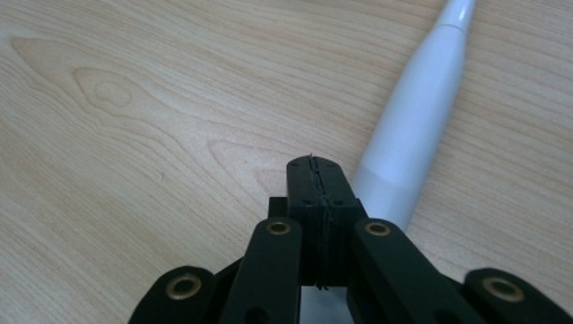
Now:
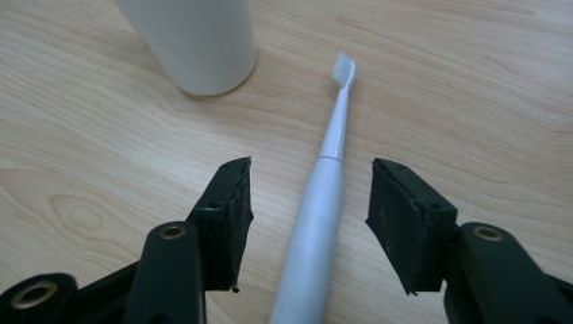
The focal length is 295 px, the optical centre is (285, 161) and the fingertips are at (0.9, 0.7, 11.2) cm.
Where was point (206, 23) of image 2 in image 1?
out of view
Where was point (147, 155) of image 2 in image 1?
[190, 29]
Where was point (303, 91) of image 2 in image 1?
out of view
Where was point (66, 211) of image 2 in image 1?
[91, 85]
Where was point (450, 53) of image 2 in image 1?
out of view
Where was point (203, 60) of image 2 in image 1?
out of view
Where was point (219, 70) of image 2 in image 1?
out of view
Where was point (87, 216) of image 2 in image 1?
[115, 91]
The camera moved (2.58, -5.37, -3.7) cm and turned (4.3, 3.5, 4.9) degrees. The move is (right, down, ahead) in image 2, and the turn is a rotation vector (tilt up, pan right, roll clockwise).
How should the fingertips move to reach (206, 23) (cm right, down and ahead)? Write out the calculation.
Match in image 1: out of view, so can't triangulate
Depth by eye: about 16.5 cm
Right of the camera = (x - centre x) * depth / focal length = (206 - 285) * 16.5 / 295 = -4.4 cm
Down from the camera = (y - centre y) * depth / focal length = (23 - 161) * 16.5 / 295 = -7.7 cm
From the fingertips = (right, down, depth) - fingertips = (-4.4, -7.7, 16.5) - (0.9, 0.7, 11.2) = (-5.3, -8.4, 5.3) cm
Between the fingers? no
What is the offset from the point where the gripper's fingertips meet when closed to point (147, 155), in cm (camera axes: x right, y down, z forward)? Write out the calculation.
Match in image 1: (190, 29)
Lens distortion: small
Without the rotation = (190, 29) rotated by (-4.3, -3.5, -4.9) degrees = (163, 61)
Shift in y = 61 - 155 = -94 px
Pixels from centre = 61 - 161 = -100 px
Depth = (focal length * move down - pixels from centre * move ahead) / shift = (295 * (-5.37) - (-100) * (-3.7)) / (-94) = (-1584.15 - 370) / (-94) = -1954.15 / (-94) = 20.8 cm
Right of the camera = (x - centre x) * depth / focal length = (147 - 285) * 20.8 / 295 = -9.7 cm
Down from the camera = (y - centre y) * depth / focal length = (155 - 161) * 20.8 / 295 = -0.4 cm
From the fingertips = (right, down, depth) - fingertips = (-9.7, -0.4, 20.8) - (0.9, 0.7, 11.2) = (-10.6, -1.1, 9.6) cm
Between the fingers? no
